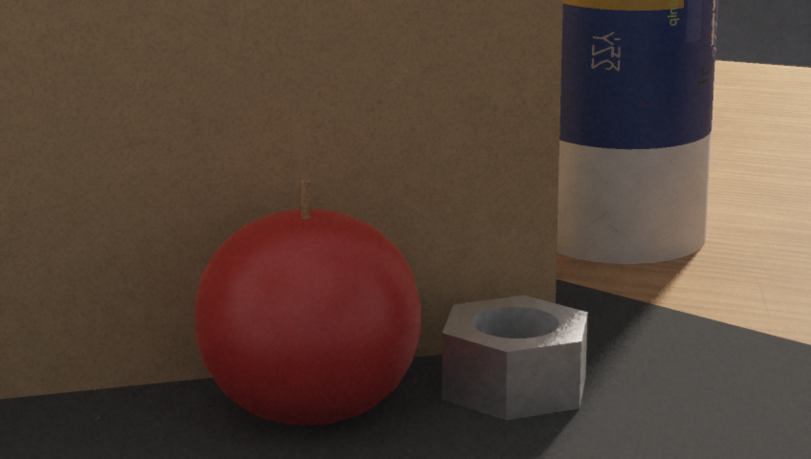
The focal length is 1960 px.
**Give me the depth of the nut near (515, 365).**
53.1 centimetres.

**Between the spot at pixel (276, 8) and the spot at pixel (680, 148), what's closest to the camera?**
The spot at pixel (276, 8).

**Give the depth of the spot at pixel (97, 207) relative to the camera.**
54.0 centimetres.

**Along the viewing direction, how far away is the spot at pixel (38, 380)?**
55.2 centimetres.

**Calculate the distance from the nut near (515, 365) to the spot at pixel (680, 148).**
14.9 centimetres.

**From this vantage point, how far off is the spot at pixel (255, 114)?**
54.4 centimetres.

**Could you check if the spot at pixel (83, 311) is closer to the camera than 40 centimetres? Write 1 for yes and 0 for no.**
0

